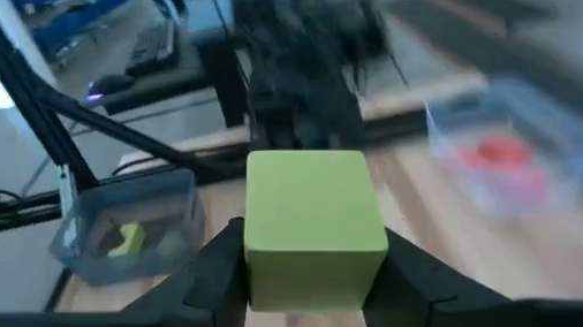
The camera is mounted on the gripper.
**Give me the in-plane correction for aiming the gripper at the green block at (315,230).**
0.2 centimetres right and 1.5 centimetres up, then it's aligned.

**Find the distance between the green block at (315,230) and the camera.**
8.1 centimetres.

